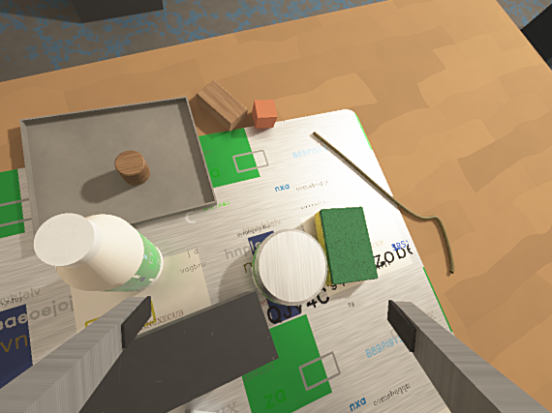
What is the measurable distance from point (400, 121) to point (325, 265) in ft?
0.923

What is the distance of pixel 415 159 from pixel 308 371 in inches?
13.26

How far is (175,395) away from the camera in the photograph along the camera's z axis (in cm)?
23.8

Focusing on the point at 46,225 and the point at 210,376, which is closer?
the point at 46,225

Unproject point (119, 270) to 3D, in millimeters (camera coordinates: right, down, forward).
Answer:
(-109, 44, 206)

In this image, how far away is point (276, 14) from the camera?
1.519m

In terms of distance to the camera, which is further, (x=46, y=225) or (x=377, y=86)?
(x=377, y=86)

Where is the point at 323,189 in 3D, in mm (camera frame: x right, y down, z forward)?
(67, -25, 401)

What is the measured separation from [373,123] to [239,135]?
0.697ft

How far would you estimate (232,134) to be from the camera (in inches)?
15.54

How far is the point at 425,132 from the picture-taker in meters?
0.467

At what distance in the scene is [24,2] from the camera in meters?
1.240

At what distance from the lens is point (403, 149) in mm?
449

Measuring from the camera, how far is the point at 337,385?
0.335 metres

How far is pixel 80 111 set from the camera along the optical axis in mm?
348

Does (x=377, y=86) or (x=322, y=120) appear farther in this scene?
(x=377, y=86)

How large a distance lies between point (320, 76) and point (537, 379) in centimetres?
51.7
